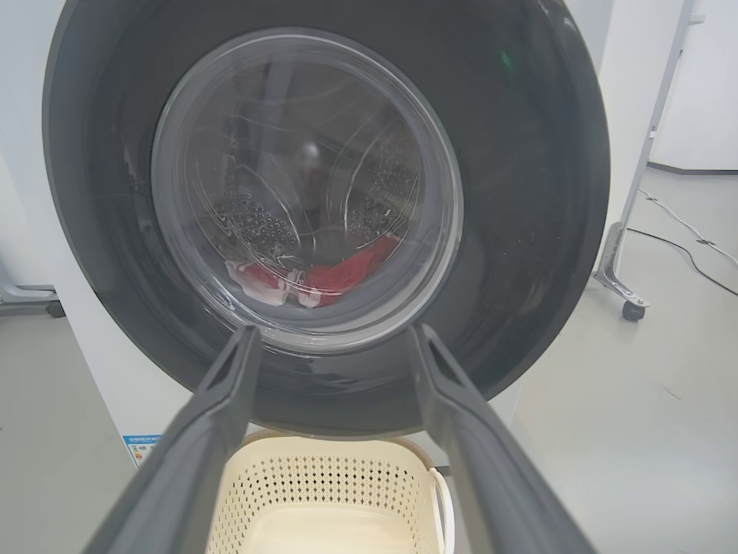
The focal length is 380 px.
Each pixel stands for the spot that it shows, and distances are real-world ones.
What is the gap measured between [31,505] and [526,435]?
2.810 ft

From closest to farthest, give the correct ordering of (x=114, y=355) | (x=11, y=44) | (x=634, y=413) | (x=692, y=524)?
(x=11, y=44), (x=114, y=355), (x=692, y=524), (x=634, y=413)

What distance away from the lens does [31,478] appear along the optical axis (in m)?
0.50

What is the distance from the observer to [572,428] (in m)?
0.82

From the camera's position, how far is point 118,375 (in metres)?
0.42

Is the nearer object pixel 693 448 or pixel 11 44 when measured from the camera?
pixel 11 44

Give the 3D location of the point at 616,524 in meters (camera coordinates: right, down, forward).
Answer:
(0.408, 0.409, 0.632)

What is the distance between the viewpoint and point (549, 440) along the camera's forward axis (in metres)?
0.78

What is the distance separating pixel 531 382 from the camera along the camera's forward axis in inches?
36.24

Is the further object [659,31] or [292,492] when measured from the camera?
[659,31]

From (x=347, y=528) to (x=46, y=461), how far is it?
1.609 feet

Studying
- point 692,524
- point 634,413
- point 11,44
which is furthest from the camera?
point 634,413

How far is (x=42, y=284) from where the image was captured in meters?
0.90

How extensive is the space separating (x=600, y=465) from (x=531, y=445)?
13.2 centimetres

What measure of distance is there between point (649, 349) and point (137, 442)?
1.31 meters

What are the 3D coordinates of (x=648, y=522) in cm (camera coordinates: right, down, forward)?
(47.0, 41.3, 64.6)

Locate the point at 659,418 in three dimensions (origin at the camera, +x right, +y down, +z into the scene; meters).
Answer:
(0.654, 0.321, 0.890)

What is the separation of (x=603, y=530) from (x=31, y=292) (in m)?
1.34

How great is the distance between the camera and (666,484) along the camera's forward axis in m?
0.72

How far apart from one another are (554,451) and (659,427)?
0.30 metres

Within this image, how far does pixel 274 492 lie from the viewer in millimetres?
511

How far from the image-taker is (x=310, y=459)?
0.50 metres
